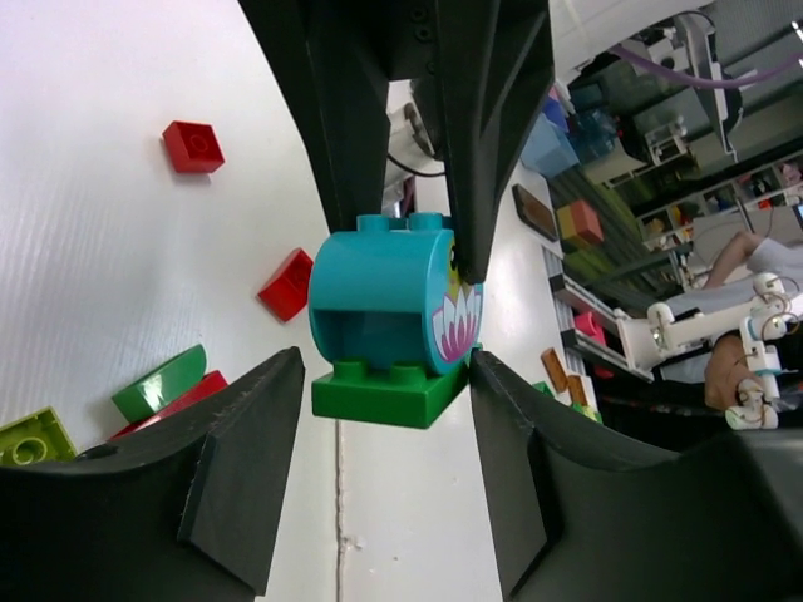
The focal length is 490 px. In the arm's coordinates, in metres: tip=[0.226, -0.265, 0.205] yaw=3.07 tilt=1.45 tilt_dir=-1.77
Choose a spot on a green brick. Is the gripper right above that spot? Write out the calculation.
Green brick: pixel (403, 395)
Going straight down, the gripper lands at: (384, 362)
Gap right in the picture ~ -0.015 m (measured in the arm's xy plane; from this camera angle, the point appears right of the landing spot)
Gap up in the picture ~ -0.019 m
Picture right, in the arm's axes = (cos(yaw), sin(yaw)) = (cos(3.07), sin(3.07)) = (-0.997, 0.072)
Picture up, in the arm's axes = (-sin(yaw), cos(yaw)) = (-0.072, -0.997)
Move = gap right * picture right + gap up * picture up = -0.015 * (-0.997, 0.072) + (-0.019) * (-0.072, -0.997) = (0.016, 0.018) m
New position = tip + move = (0.226, -0.265) + (0.016, 0.018) = (0.242, -0.247) m
Length of the move = sqrt(0.016**2 + 0.018**2) = 0.024 m
Lined up (within 0.02 m)? 0.024 >= 0.02, so no
